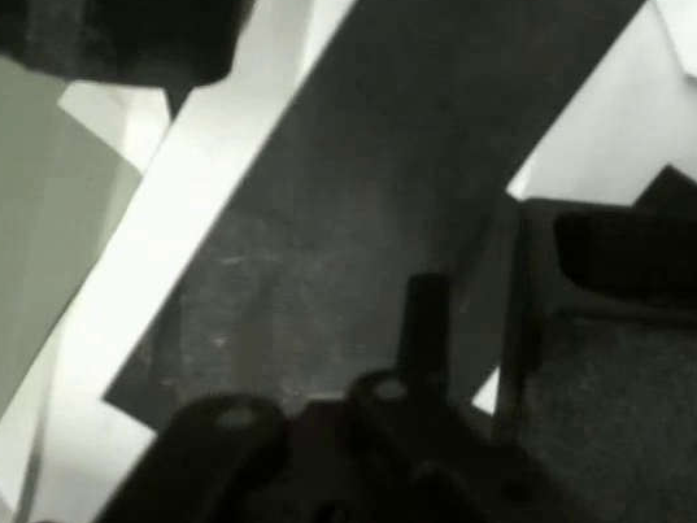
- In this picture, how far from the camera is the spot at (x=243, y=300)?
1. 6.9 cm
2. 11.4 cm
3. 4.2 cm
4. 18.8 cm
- 4
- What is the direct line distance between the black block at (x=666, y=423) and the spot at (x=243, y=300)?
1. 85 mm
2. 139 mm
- 1
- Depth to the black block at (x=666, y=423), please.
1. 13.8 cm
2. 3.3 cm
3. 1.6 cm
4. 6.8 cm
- 1
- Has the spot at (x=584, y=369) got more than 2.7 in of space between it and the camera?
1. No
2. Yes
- 2
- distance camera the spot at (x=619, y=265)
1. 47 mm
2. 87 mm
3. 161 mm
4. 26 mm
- 3
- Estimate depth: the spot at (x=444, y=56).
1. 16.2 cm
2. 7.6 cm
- 1
